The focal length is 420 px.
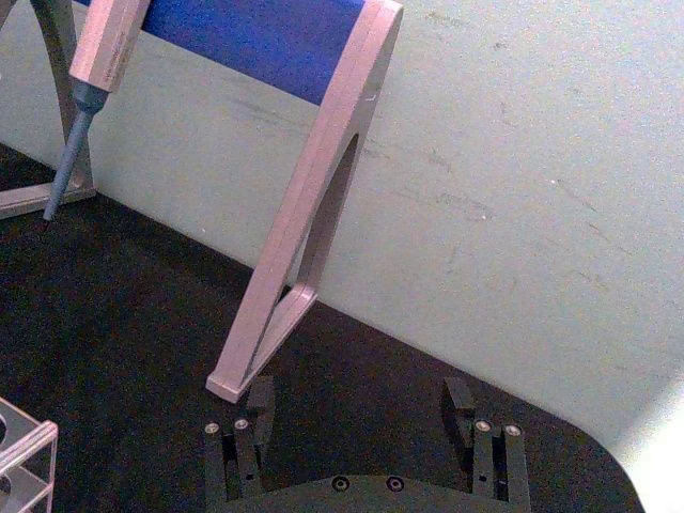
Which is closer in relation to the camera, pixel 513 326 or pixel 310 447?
pixel 310 447

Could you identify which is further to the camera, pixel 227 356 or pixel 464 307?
pixel 464 307

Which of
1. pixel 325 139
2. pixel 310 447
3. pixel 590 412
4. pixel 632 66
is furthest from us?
pixel 590 412

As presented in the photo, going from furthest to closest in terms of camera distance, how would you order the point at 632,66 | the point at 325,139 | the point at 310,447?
the point at 632,66
the point at 310,447
the point at 325,139

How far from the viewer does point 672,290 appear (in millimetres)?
359

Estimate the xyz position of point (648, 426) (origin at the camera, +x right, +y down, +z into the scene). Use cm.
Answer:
(29.7, 16.4, 40.1)

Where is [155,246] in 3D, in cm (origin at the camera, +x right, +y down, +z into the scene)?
(-18.7, -1.1, 42.7)

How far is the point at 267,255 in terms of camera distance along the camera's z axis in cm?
27.6

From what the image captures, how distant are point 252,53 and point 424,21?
0.521 feet

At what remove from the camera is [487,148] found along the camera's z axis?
0.359 metres

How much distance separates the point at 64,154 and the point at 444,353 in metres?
0.370

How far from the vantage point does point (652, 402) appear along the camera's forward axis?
15.49 inches

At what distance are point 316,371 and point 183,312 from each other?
123mm

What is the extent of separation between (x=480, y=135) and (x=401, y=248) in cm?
12.4

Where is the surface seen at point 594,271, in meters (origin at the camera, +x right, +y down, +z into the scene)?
(0.226, 0.013, 0.370)

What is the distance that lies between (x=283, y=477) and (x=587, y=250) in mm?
308

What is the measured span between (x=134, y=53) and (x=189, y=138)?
0.320ft

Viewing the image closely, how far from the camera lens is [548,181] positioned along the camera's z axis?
14.01 inches

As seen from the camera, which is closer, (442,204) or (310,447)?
(310,447)

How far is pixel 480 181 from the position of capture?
370mm

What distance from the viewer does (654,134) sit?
32.5 centimetres

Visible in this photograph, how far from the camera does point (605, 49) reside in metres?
0.315

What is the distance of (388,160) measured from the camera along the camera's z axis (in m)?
0.385
